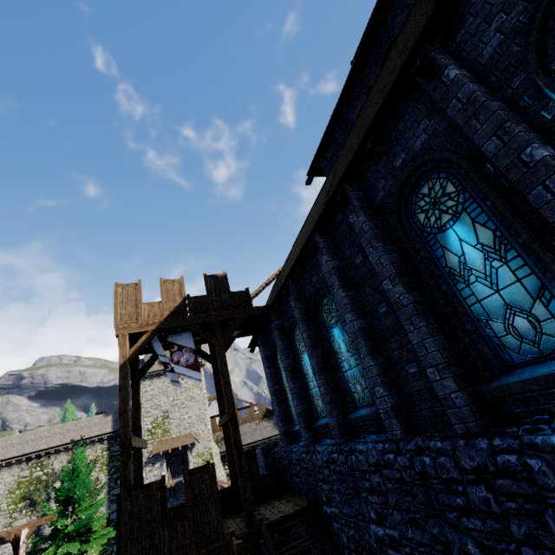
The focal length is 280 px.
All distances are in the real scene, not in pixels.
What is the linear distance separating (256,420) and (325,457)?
124 ft

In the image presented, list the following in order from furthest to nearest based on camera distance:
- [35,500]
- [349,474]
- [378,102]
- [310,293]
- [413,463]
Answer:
[35,500] → [310,293] → [349,474] → [378,102] → [413,463]

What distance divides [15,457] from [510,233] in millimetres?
53334

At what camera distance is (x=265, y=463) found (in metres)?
15.1

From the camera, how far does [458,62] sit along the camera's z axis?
15.1ft

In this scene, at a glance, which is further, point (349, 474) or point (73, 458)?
point (73, 458)

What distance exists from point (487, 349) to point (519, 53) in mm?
4431

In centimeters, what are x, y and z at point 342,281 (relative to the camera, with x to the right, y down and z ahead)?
(188, 11, 805)

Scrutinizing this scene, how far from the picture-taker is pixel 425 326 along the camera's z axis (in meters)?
5.39

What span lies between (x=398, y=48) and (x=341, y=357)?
843 centimetres

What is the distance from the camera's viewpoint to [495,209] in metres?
4.34

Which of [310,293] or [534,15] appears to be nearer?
[534,15]

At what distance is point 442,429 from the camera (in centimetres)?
561

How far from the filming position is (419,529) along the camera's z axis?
5652 mm

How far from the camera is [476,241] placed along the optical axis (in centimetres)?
474

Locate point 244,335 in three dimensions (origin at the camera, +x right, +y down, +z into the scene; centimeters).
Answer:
(-192, 331, 1594)

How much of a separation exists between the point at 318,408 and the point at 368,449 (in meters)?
3.72

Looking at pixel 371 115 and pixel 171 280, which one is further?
pixel 171 280

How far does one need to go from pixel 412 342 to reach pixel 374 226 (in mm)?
2735

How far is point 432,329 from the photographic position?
540 centimetres

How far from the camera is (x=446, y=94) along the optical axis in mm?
4465

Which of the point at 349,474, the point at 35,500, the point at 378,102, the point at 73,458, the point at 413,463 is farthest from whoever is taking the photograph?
the point at 35,500

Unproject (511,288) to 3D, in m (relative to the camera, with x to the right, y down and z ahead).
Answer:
(3.64, 0.17, 4.32)
